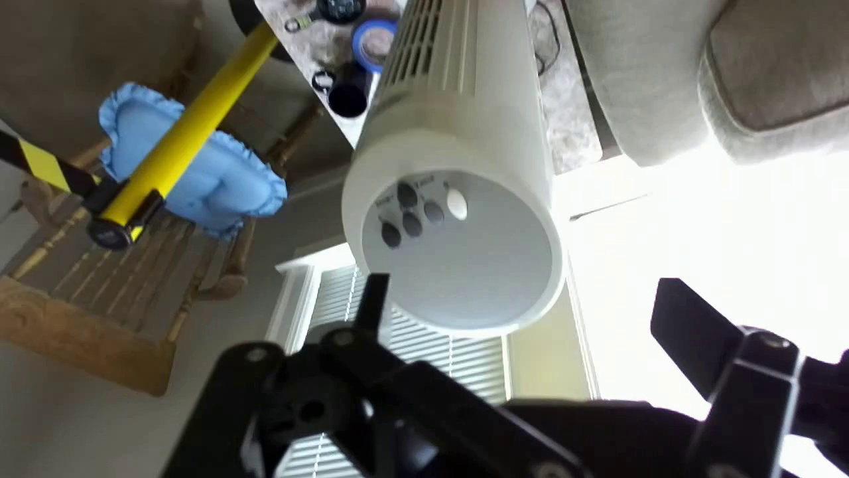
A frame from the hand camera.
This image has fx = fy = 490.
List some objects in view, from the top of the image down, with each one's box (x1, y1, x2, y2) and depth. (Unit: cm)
- white tower fan: [342, 0, 563, 337], 30.5 cm
- beige sofa: [566, 0, 849, 165], 72.1 cm
- blue tape roll: [352, 19, 397, 74], 96.9 cm
- yellow stanchion post: [89, 22, 277, 249], 81.6 cm
- wooden chair: [0, 41, 324, 396], 145.6 cm
- black cup: [327, 62, 373, 118], 98.3 cm
- light blue cushion: [99, 83, 287, 238], 138.6 cm
- white window blind: [277, 266, 506, 478], 105.1 cm

